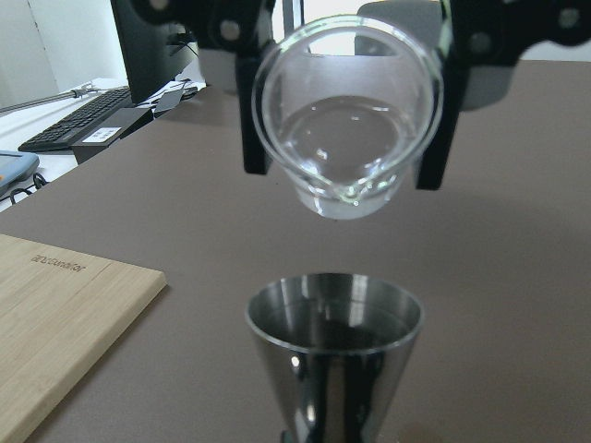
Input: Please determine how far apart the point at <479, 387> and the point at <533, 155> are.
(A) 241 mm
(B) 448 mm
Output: B
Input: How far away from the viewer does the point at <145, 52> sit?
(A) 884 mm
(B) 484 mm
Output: A
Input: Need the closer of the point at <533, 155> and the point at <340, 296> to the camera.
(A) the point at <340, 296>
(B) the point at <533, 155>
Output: A
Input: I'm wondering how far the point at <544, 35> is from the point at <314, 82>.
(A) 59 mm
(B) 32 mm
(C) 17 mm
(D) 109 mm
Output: A
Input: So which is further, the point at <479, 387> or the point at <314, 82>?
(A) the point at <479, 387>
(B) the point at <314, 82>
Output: A
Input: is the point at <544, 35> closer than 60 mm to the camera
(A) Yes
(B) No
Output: B
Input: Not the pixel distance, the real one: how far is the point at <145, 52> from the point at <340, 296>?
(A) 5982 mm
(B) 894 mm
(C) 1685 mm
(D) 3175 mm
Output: B
